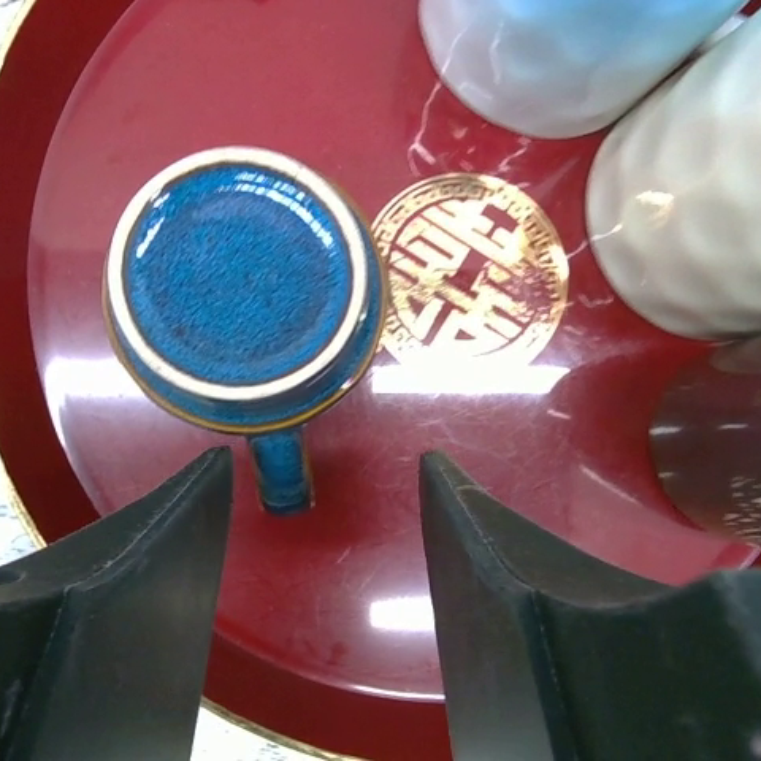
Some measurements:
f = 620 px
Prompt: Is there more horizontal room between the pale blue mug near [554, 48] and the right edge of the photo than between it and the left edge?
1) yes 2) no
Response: 2

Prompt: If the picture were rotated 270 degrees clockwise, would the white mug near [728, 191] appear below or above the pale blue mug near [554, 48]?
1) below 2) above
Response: 2

